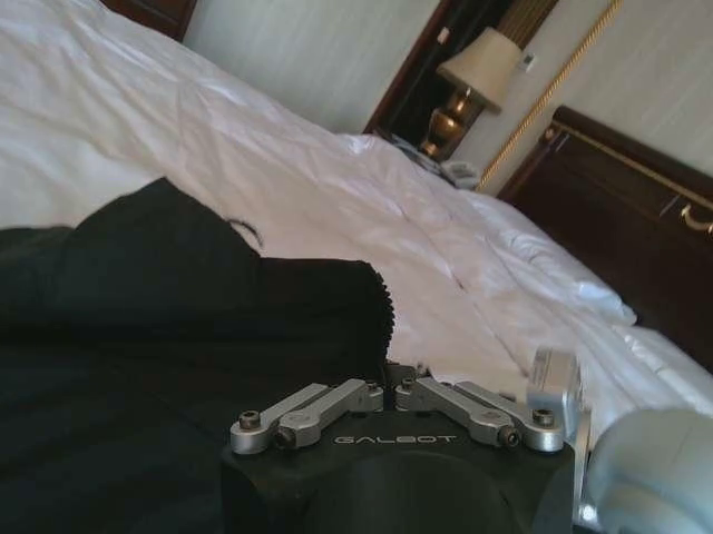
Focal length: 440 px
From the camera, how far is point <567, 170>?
roughly 204.4 cm
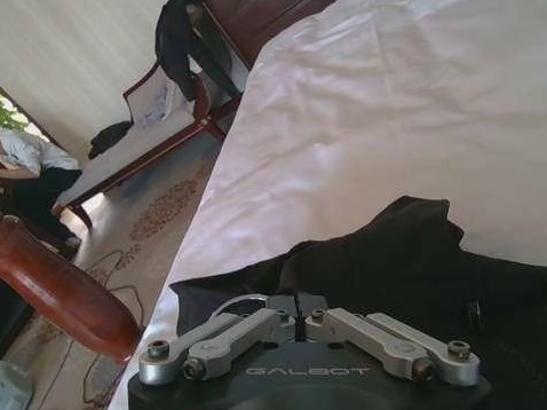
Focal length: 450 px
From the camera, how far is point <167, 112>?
roughly 315.6 cm
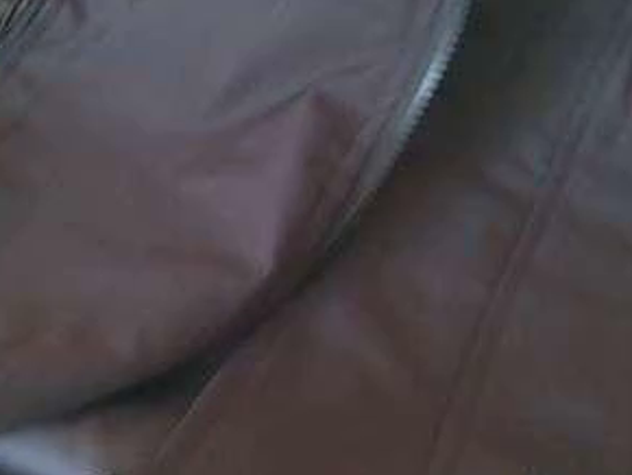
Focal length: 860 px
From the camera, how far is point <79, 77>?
roughly 32.8 cm
